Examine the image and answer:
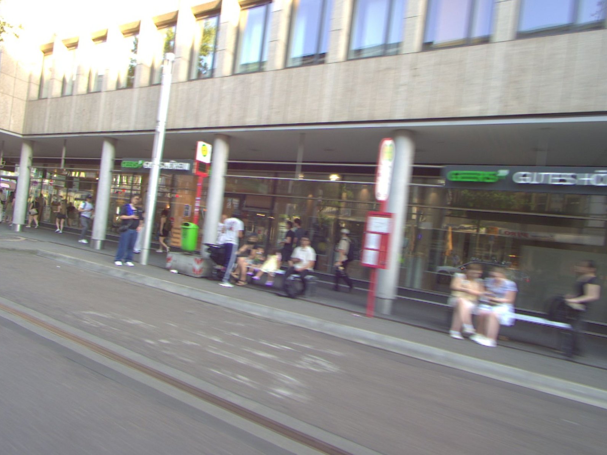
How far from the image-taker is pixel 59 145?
50.8 ft

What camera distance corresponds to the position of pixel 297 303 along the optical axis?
783 centimetres

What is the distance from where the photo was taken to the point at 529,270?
381 inches

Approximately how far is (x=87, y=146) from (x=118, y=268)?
812 centimetres

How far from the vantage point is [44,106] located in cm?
1437

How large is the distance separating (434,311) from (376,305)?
2.28m

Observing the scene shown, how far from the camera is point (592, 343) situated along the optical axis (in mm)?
8065

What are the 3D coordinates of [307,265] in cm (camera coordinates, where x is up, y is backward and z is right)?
(-87, -880, 10)

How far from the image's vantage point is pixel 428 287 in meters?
12.4

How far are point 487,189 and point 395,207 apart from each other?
1731 millimetres

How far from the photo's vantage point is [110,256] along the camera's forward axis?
1162cm

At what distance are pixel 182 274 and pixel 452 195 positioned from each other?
7.66 m

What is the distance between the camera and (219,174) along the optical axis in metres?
10.4

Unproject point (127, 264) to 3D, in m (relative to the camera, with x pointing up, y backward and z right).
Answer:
(-0.96, -9.85, -4.73)

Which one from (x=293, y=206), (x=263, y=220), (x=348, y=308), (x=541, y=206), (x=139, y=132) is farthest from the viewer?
(x=293, y=206)

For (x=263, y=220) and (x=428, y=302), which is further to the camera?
(x=263, y=220)

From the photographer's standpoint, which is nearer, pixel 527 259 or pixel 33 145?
pixel 527 259

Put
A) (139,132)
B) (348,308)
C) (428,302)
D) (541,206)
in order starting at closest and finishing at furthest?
(348,308) → (541,206) → (428,302) → (139,132)

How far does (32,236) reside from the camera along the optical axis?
49.1 feet

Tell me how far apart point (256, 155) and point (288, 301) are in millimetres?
6155

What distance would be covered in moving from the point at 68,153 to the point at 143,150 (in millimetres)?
6039

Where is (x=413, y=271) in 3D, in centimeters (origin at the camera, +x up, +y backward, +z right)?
(-122, -1091, 317)
